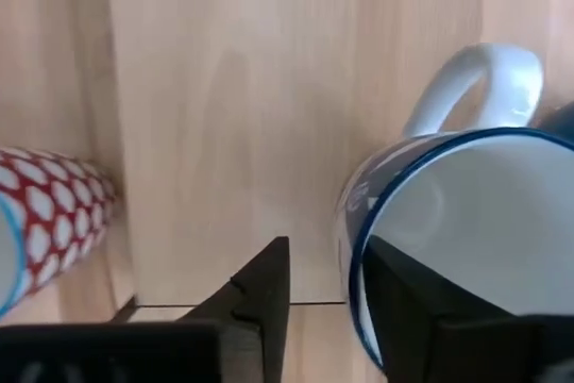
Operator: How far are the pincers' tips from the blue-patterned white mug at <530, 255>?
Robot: 70 millimetres
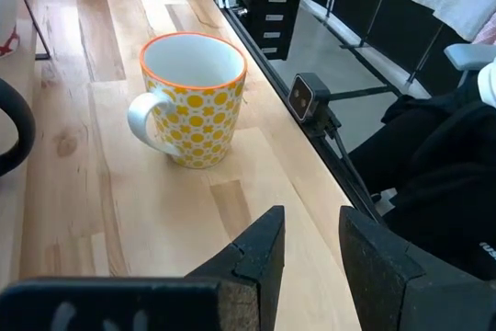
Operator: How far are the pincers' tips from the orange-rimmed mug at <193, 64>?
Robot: 226 millimetres
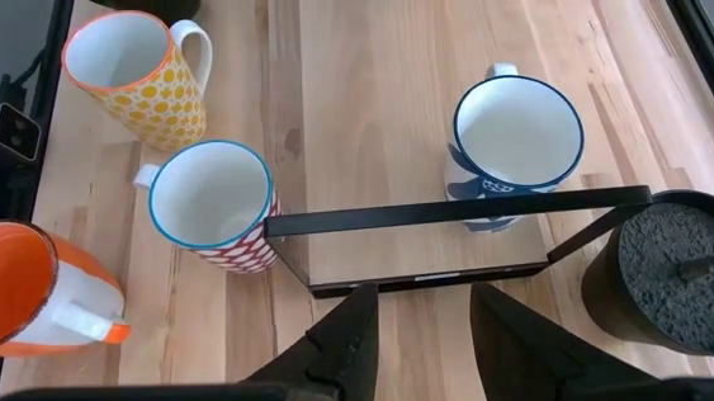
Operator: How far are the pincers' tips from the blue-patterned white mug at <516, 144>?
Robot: 203 millimetres
